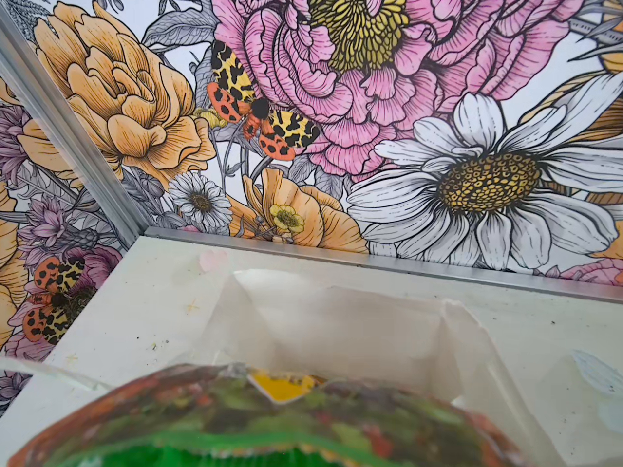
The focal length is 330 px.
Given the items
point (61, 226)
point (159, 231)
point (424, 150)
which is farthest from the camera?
point (159, 231)

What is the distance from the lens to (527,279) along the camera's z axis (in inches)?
18.65

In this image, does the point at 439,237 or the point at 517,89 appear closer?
the point at 517,89

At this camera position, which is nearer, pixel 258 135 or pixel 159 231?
pixel 258 135

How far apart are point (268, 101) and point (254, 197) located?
163 millimetres

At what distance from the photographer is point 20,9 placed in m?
0.44

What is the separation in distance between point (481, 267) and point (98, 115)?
25.07 inches

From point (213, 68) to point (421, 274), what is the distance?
15.30 inches

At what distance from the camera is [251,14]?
0.37 meters

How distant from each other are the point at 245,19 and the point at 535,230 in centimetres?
41.7

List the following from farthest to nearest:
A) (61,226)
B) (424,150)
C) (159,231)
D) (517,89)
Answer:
1. (159,231)
2. (61,226)
3. (424,150)
4. (517,89)

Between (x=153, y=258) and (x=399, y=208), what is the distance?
448 mm

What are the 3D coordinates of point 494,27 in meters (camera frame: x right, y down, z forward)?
(0.158, -0.166, 0.318)

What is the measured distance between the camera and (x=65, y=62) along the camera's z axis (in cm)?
47.7

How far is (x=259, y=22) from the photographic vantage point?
37.1 centimetres

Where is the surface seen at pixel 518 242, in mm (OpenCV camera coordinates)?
(274, 15, 455)

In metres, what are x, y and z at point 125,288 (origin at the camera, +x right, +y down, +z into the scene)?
(-0.333, 0.093, 0.559)

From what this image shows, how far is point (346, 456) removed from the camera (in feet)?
0.21

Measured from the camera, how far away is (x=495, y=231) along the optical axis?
453mm

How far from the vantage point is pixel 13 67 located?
47.4 centimetres

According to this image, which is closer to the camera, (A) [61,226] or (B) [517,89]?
(B) [517,89]

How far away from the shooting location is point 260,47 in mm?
387

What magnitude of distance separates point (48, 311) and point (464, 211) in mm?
685
